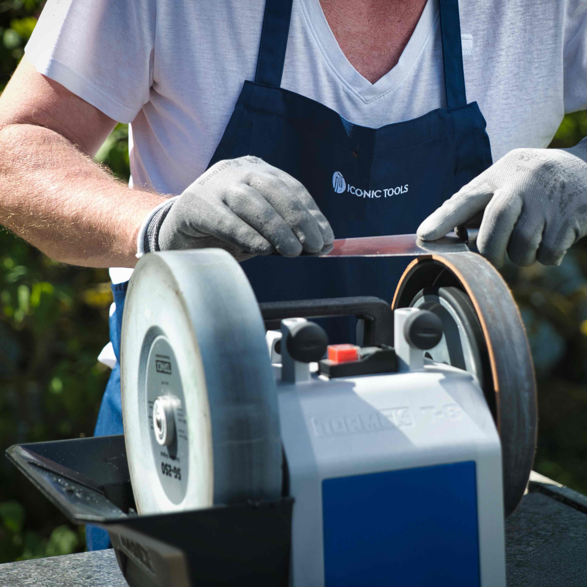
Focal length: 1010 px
the gray work glove at pixel (239, 213) aperture needed: 10.9 cm.
the grinding stone wheel at pixel (198, 385) size along longest axis: 22.2 cm.
distance from the gray work glove at pixel (239, 213) to the grinding stone wheel at pixel (198, 385): 28.5 cm.
